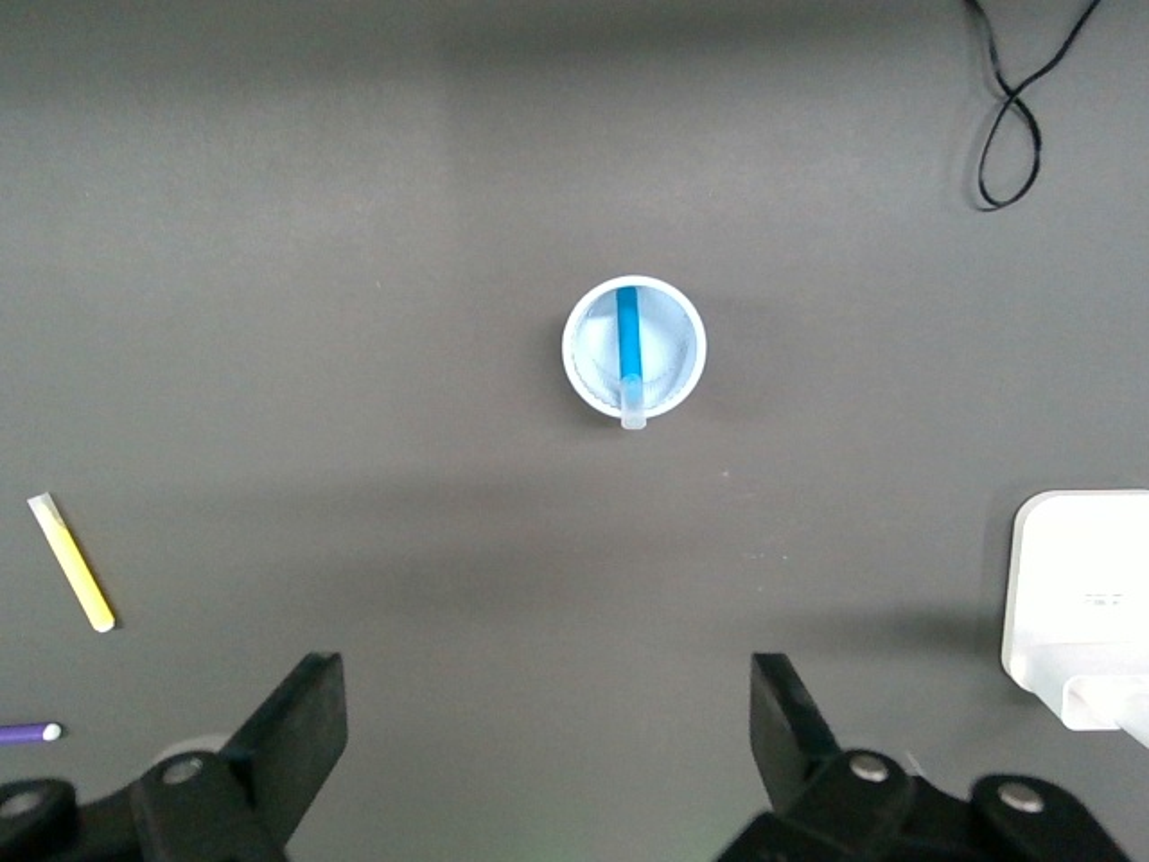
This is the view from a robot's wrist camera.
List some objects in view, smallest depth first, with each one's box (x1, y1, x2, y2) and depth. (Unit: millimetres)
1. blue marker: [616, 287, 646, 429], 458 mm
2. black cable: [966, 0, 1101, 212], 477 mm
3. white cup: [562, 275, 707, 418], 523 mm
4. white plastic device: [1002, 490, 1149, 747], 545 mm
5. yellow marker: [27, 494, 115, 632], 606 mm

